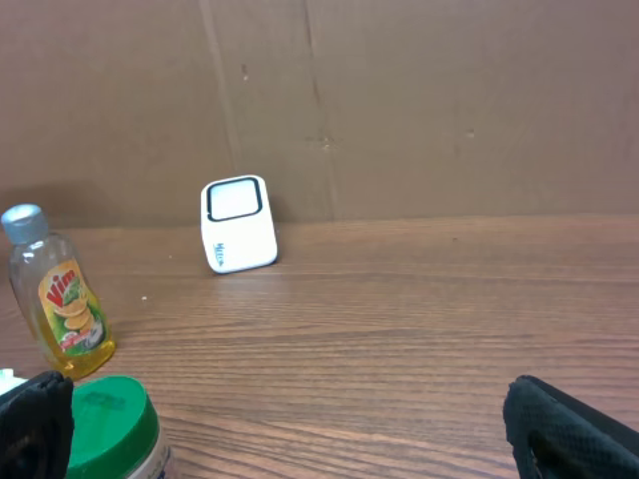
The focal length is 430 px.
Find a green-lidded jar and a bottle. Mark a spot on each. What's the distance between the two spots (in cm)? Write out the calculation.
Green-lidded jar: at (121, 451), depth ≈ 22.6 cm
Bottle: at (56, 298), depth ≈ 37.8 cm
Offset across the image ≈ 13.4 cm
Depth offset = 37.8 − 22.6 = 15.2 cm
Distance = √(offset across the image² + depth offset²) = √(13.4² + 15.2²) = 20.3 cm
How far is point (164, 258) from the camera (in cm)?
62.6
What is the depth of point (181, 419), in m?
0.341
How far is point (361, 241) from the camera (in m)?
0.577
